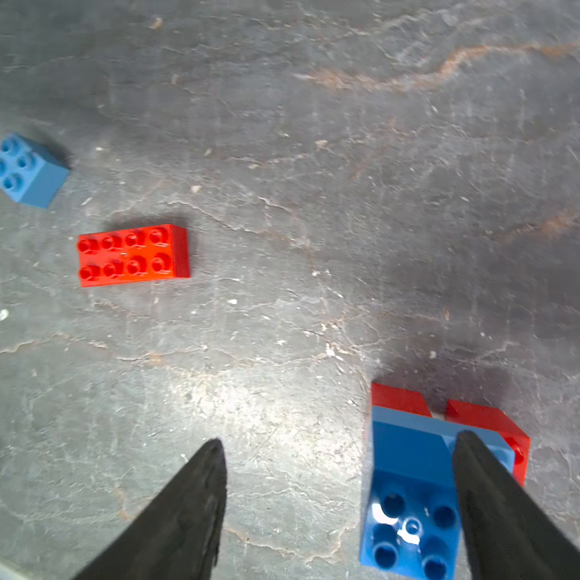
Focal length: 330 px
How far does the TCP still need to travel forward to reach the level of the square blue lego brick at (29, 174)? Reply in plain English.

The along-axis distance from the fingertips to the square blue lego brick at (29, 174) works out to 157 mm.

Move the end effector until it points at the square blue lego brick at (29, 174) — how far in each direction, sideways and vertical? Reply in plain English.

Pointing the fingers straight at the square blue lego brick at (29, 174) calls for a shift of 205 mm left and 51 mm up.

